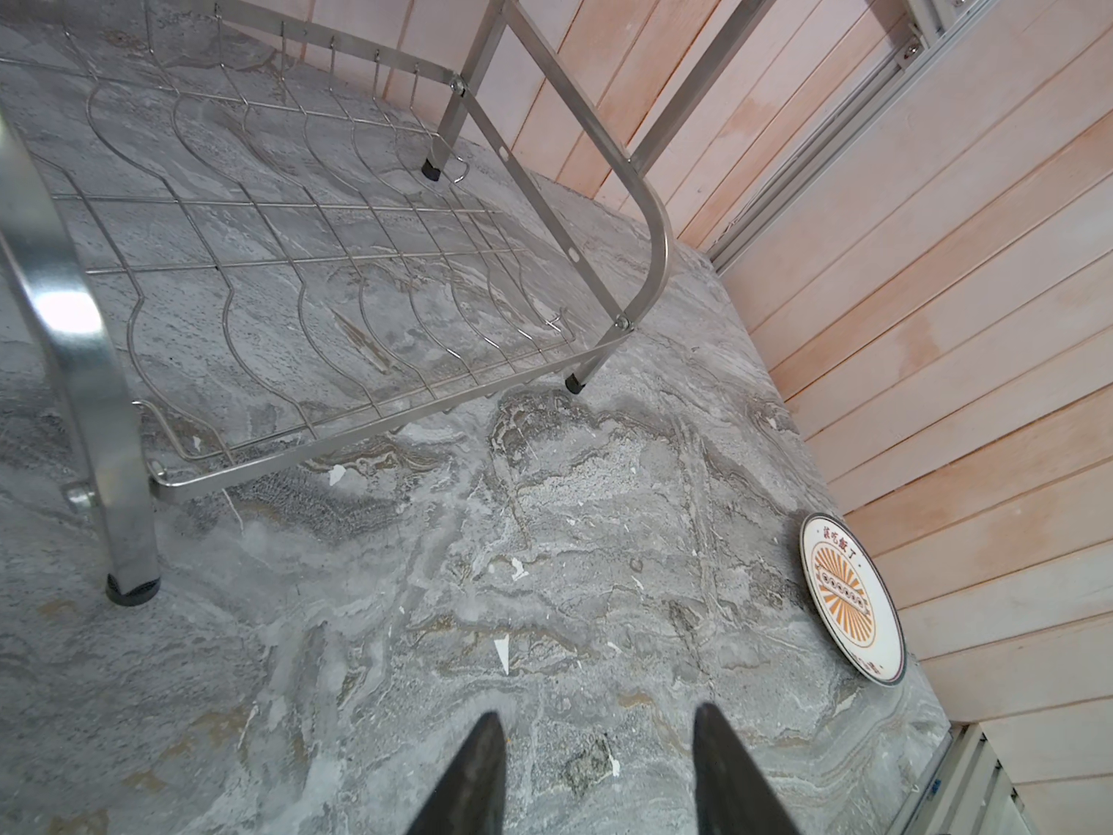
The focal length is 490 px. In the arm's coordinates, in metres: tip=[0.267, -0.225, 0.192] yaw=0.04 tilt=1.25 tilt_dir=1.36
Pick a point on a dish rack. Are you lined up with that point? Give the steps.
Dish rack: at (298, 229)
Going straight down, the gripper lands at: (351, 816)
Gap right in the image ≈ -0.128 m
Gap up in the image ≈ 0.293 m
Image right, in the arm's axes = (cos(yaw), sin(yaw)) = (cos(0.04), sin(0.04)) = (0.999, 0.040)
Image up, in the arm's axes = (-sin(yaw), cos(yaw)) = (-0.040, 0.999)
Move = gap right × image right + gap up × image up = -0.128 × (0.999, 0.040) + 0.293 × (-0.040, 0.999) = (-0.140, 0.288) m
Goal = tip + move = (0.267, -0.225) + (-0.140, 0.288) = (0.127, 0.063) m
Length of the move = √((-0.140)² + 0.288²) = 0.320 m
Lined up (within 0.02 m)? 0.320 ≥ 0.02, so no
